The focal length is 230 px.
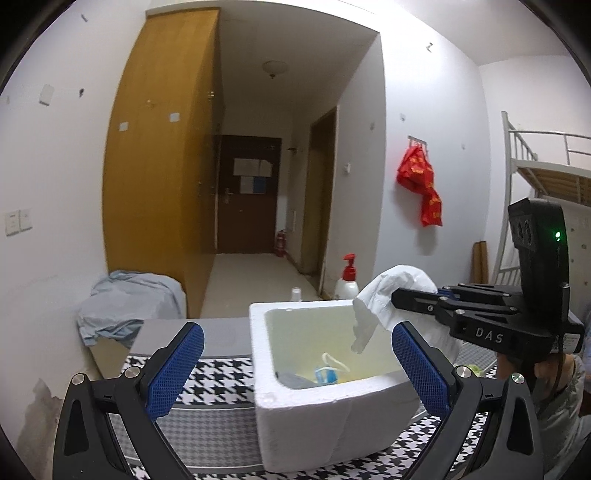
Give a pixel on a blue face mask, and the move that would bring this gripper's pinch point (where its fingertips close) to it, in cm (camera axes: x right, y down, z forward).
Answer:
(327, 373), offset (3.4, 9.4, 9.8)

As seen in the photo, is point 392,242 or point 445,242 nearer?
point 392,242

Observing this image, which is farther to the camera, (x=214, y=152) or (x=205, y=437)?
(x=214, y=152)

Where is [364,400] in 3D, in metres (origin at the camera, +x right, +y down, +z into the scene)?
(0.054, 0.115, 0.152)

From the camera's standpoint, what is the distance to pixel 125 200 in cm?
106.9

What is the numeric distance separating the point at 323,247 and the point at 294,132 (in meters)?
2.184

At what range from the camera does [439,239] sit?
65.59 inches

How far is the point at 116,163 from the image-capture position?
3.226 ft

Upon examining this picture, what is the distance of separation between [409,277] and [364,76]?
6.634 feet

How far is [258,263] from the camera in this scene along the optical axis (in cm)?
345.4

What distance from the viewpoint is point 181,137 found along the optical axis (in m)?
1.075

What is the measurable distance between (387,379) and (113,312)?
119.1 centimetres

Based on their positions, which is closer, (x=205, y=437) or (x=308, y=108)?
(x=205, y=437)

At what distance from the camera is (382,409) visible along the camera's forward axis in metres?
0.164

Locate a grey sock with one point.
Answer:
[295, 380]

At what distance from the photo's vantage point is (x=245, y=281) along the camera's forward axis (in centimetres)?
273.8

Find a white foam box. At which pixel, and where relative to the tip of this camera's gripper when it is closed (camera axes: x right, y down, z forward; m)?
[306,417], offset (0.007, 0.088, 0.014)

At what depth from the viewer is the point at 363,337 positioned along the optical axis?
190 mm

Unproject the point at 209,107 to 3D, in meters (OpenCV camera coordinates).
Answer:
(-0.829, -1.419, 1.694)

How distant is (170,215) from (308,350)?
4.018 feet
